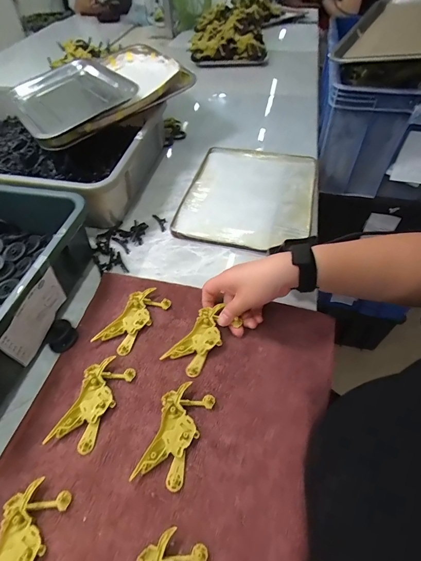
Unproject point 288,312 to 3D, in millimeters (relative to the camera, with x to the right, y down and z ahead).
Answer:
(106, 44, 434)

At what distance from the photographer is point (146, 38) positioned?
1.33 metres

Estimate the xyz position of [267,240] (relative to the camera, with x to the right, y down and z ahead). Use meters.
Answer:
(0.093, -0.065, 0.520)

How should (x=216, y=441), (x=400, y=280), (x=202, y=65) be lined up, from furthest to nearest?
(x=202, y=65), (x=400, y=280), (x=216, y=441)

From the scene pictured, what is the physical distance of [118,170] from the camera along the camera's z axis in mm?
513

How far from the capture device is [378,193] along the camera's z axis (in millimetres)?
738

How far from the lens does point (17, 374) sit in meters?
0.38

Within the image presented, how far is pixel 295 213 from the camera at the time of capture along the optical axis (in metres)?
0.58

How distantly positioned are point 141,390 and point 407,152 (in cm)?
68.5

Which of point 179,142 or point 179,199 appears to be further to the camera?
point 179,142

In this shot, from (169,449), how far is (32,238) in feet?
1.34

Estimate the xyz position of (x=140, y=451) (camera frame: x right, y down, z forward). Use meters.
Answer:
(-0.072, 0.176, 0.329)

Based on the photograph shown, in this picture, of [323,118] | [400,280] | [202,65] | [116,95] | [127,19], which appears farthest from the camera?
[127,19]

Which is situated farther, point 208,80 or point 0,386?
point 208,80

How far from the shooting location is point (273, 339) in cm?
41.1

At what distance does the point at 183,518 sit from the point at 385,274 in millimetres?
339

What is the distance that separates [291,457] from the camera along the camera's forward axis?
12.28 inches

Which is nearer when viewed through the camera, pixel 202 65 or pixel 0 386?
pixel 0 386

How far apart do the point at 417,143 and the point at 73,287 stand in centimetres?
70.0

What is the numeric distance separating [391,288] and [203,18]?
1147mm

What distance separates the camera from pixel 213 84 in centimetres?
108.1

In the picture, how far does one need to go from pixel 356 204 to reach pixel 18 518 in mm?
810

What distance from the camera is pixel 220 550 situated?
0.28 metres
